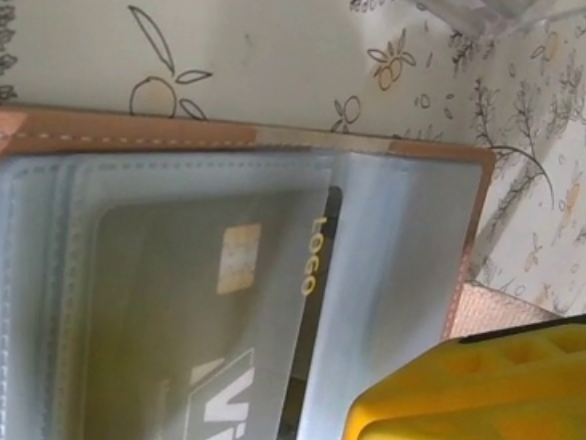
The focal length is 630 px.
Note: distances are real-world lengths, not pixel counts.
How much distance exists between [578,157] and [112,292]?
23.9 centimetres

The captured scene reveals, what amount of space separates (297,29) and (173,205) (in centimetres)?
4.4

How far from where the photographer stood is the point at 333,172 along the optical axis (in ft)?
0.379

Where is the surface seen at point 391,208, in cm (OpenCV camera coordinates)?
(2.1, -0.2, 13.9)

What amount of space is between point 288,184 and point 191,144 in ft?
0.069

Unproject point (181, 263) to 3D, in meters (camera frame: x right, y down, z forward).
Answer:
(-0.016, 0.006, 0.090)

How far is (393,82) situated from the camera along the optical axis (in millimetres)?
142

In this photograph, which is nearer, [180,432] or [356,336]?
[180,432]

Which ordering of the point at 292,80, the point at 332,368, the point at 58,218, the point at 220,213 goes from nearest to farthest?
the point at 58,218
the point at 220,213
the point at 292,80
the point at 332,368

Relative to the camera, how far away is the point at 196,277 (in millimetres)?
94

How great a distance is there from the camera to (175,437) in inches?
3.92

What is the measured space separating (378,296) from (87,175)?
0.087 meters

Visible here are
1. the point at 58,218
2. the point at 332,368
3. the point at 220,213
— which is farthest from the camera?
the point at 332,368

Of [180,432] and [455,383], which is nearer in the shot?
[180,432]

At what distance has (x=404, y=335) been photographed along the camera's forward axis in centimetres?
16.3

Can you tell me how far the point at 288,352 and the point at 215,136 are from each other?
1.87 inches

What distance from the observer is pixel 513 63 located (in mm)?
191

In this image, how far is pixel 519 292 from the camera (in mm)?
264

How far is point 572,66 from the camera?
0.232 m

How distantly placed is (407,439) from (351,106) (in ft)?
0.218

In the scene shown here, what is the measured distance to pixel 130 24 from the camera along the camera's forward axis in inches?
3.35

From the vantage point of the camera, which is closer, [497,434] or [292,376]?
[497,434]

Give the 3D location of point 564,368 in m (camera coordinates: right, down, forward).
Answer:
(0.053, 0.030, 0.126)
